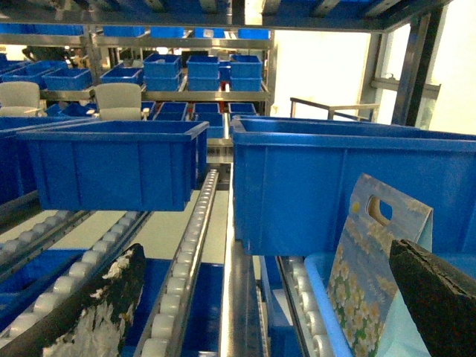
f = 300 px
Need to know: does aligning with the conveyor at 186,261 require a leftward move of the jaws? Yes
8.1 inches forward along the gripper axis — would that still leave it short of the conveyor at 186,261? Yes
